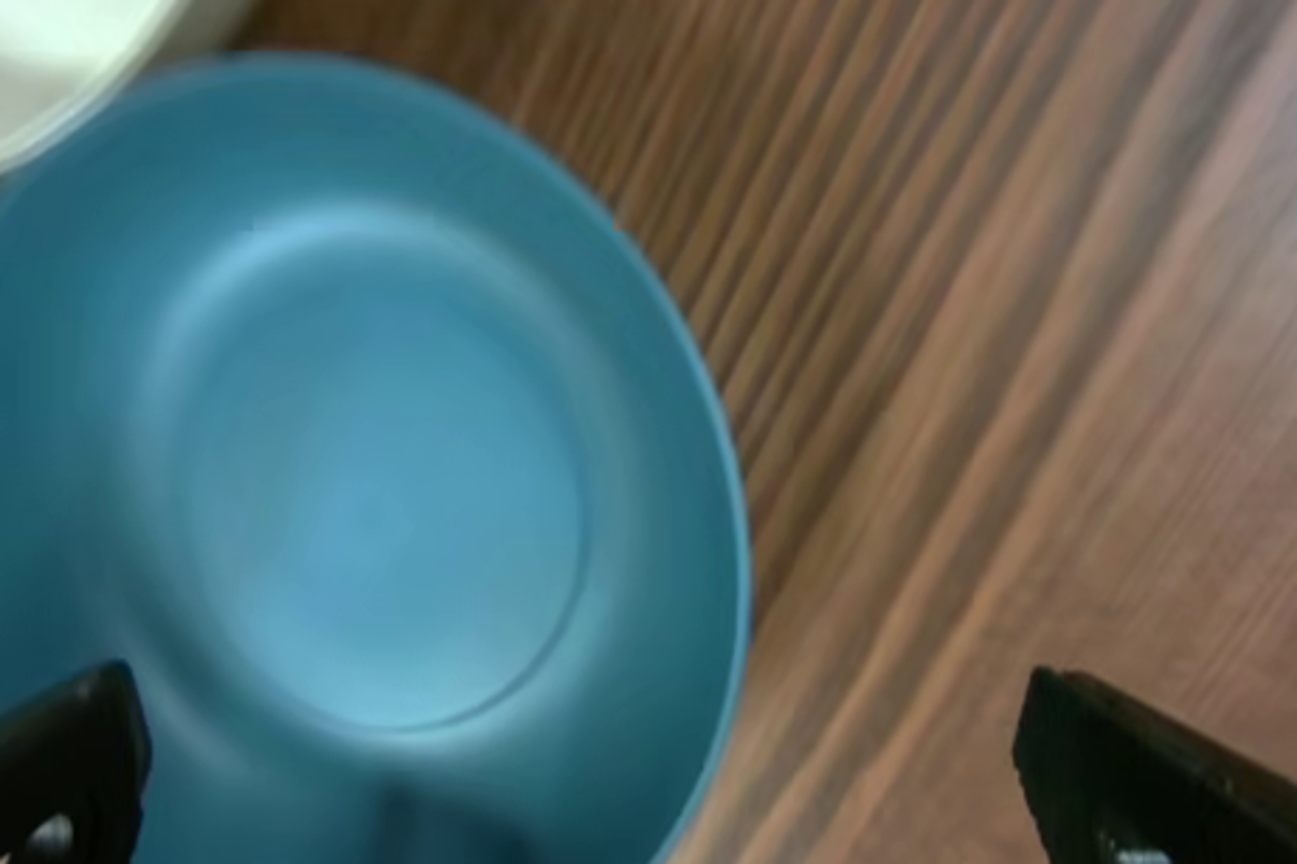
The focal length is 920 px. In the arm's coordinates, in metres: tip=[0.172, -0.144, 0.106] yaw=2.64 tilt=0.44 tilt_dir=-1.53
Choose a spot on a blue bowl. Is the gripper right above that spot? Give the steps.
Blue bowl: at (316, 446)
Going straight down, the gripper lands at: (716, 517)
Error right in the image ≈ -0.105 m
Error up in the image ≈ 0.007 m
Image right, in the arm's axes = (cos(yaw), sin(yaw)) = (cos(2.64), sin(2.64)) = (-0.877, 0.481)
Image up, in the arm's axes = (-sin(yaw), cos(yaw)) = (-0.481, -0.877)
Move = error right × image right + error up × image up = -0.105 × (-0.877, 0.481) + 0.007 × (-0.481, -0.877) = (0.089, -0.057) m
New position = tip + move = (0.172, -0.144) + (0.089, -0.057) = (0.261, -0.201) m
Length of the move = √(0.089² + (-0.057)²) = 0.106 m
Lined up (within 0.02 m)? 0.106 ≥ 0.02, so no
